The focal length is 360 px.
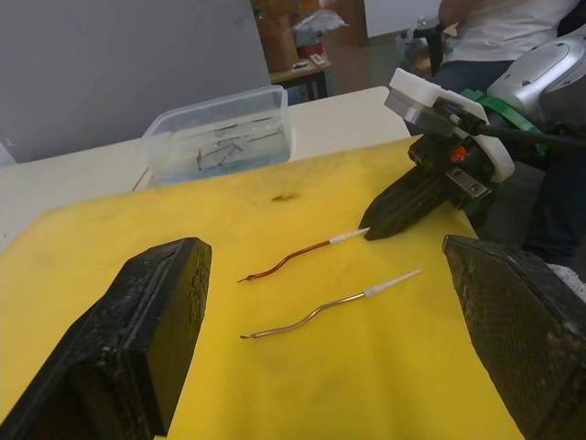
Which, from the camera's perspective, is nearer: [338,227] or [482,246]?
[482,246]

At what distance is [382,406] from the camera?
0.635ft

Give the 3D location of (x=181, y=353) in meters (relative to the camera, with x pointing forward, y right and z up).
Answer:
(0.073, -0.023, -0.027)

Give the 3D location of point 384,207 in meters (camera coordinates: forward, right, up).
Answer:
(0.307, 0.076, 0.011)

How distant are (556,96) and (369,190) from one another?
0.529 feet

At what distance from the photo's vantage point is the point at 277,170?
1.439ft

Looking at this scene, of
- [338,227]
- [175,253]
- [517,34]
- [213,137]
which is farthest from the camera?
[517,34]

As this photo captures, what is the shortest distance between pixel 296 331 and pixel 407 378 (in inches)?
3.03

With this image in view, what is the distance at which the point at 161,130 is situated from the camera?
0.543 m

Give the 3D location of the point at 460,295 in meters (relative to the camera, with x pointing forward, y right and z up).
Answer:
(0.094, 0.043, -0.019)

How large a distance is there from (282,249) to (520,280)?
25.4 cm

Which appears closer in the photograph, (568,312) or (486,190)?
(568,312)

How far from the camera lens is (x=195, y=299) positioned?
0.276 feet

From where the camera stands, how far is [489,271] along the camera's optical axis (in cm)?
7.9

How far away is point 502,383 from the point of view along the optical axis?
75 millimetres

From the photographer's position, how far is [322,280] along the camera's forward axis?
0.277 m

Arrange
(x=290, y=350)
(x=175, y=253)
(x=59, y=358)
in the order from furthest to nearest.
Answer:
(x=290, y=350) > (x=175, y=253) > (x=59, y=358)

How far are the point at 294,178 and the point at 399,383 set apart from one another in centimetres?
26.0

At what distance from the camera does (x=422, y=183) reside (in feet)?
0.958

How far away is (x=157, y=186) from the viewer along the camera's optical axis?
502 millimetres

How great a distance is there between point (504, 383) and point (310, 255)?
23.0 cm

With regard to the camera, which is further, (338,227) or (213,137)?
(213,137)

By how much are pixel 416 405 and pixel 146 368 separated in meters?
0.174
